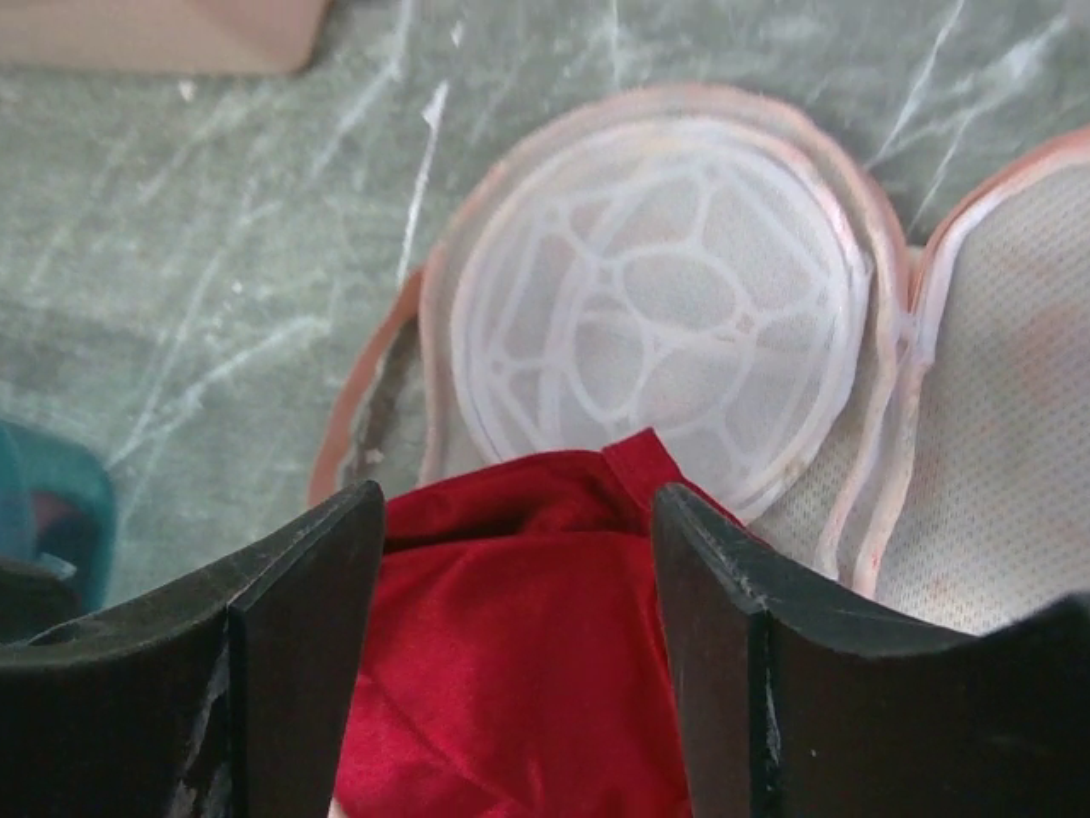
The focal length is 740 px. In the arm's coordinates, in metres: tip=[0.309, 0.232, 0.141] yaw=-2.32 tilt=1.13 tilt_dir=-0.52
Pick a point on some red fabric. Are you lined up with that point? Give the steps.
Red fabric: pixel (513, 708)
Where the gripper would land if it went straight down: (689, 526)
Error right in the picture ≈ -0.036 m
Error up in the picture ≈ -0.054 m
Picture right, in the arm's axes = (cos(yaw), sin(yaw)) = (cos(-2.32), sin(-2.32)) = (-0.681, -0.732)
Picture up, in the arm's axes = (-sin(yaw), cos(yaw)) = (0.732, -0.681)
Move = error right * picture right + error up * picture up = -0.036 * (-0.681, -0.732) + (-0.054) * (0.732, -0.681) = (-0.015, 0.063) m
Target = tip + move = (0.309, 0.232) + (-0.015, 0.063) = (0.294, 0.295) m
Length of the move = sqrt((-0.015)^2 + 0.063^2) = 0.065 m
Lined up (within 0.02 m)? 0.065 >= 0.02, so no
